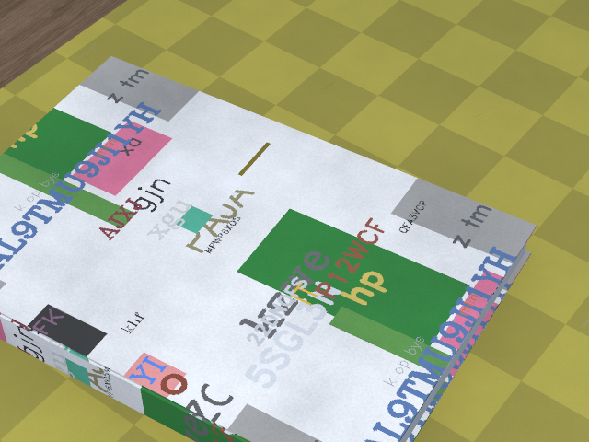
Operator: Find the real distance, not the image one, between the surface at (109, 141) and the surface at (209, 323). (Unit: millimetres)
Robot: about 108 mm
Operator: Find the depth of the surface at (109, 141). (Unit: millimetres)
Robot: about 509 mm
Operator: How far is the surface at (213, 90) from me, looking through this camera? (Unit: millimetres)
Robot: about 557 mm
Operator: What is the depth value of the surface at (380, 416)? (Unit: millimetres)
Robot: about 412 mm
